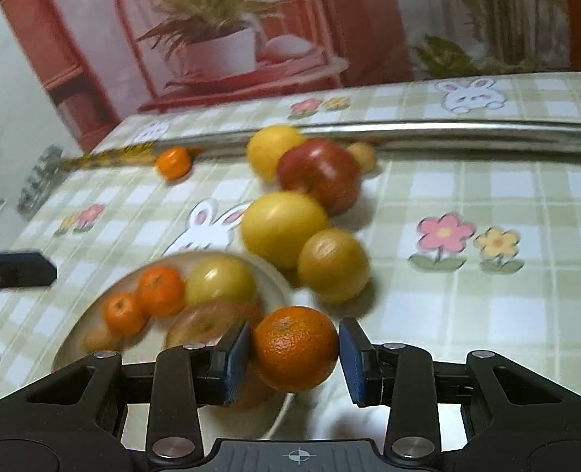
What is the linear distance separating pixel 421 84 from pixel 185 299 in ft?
1.194

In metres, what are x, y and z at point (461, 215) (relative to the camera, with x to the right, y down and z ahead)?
(0.124, -0.015, 0.278)

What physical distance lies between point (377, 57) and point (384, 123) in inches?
14.22

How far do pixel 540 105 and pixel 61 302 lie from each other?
0.519 meters

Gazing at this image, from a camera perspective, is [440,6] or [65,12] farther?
[65,12]

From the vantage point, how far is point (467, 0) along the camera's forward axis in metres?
0.509

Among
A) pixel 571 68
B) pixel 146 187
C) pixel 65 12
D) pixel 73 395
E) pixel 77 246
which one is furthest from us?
pixel 65 12

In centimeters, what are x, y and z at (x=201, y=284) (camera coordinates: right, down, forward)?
(-5.6, 3.0, 25.1)

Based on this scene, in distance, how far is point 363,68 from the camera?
0.656 meters

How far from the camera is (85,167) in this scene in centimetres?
58.1

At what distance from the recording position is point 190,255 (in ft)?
1.002

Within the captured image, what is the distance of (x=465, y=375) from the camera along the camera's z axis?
0.083 metres

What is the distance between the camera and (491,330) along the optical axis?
209mm

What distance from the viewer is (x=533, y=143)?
11.08 inches

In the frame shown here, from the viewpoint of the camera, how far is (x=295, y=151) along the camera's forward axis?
302 mm

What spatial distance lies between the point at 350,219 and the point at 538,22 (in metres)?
0.491

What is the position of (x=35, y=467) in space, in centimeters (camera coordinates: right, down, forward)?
(-3.7, 3.3, 4.3)

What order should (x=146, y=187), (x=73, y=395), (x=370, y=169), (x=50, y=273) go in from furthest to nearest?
(x=146, y=187), (x=370, y=169), (x=50, y=273), (x=73, y=395)

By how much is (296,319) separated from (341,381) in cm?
10.3

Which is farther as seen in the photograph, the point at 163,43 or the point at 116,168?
the point at 163,43

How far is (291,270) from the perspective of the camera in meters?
0.288

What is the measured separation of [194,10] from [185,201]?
0.436 meters

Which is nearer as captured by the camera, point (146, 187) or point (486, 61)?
point (146, 187)
